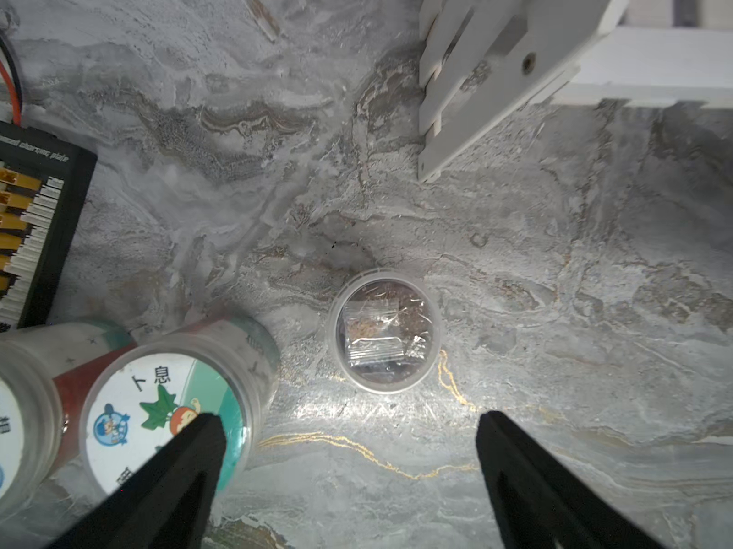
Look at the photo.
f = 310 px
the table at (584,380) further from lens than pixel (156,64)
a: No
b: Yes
b: Yes

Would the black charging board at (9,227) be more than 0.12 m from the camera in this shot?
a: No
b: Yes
b: Yes

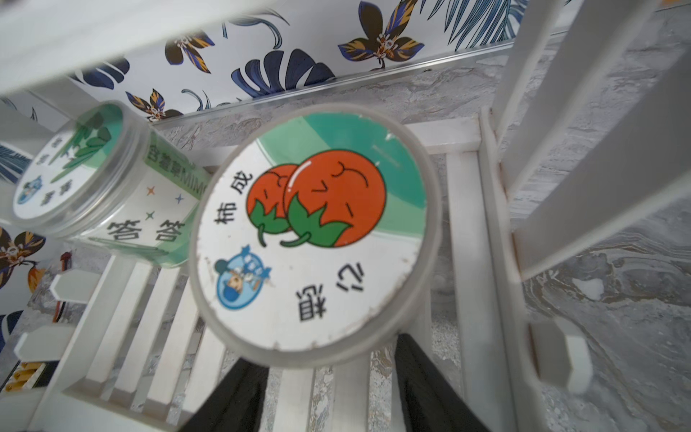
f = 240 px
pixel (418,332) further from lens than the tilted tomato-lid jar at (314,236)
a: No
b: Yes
b: Yes

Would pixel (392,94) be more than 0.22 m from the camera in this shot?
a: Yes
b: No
a: Yes

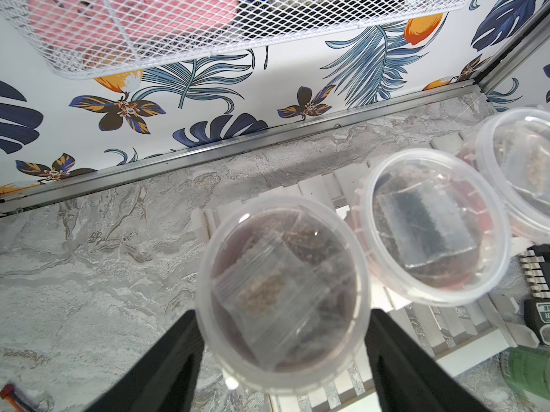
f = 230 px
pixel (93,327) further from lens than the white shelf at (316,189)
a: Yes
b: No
a: Yes

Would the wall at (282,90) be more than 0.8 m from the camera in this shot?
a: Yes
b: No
b: No

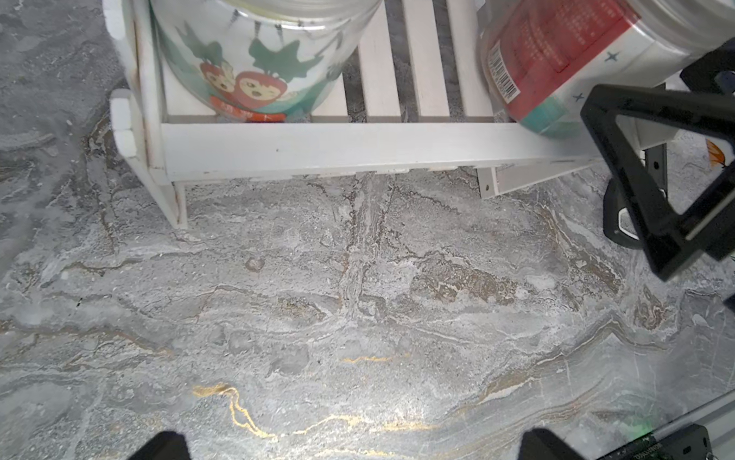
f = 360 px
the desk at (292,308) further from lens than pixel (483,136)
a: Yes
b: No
a: Yes

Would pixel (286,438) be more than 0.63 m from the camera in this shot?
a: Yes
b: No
b: No

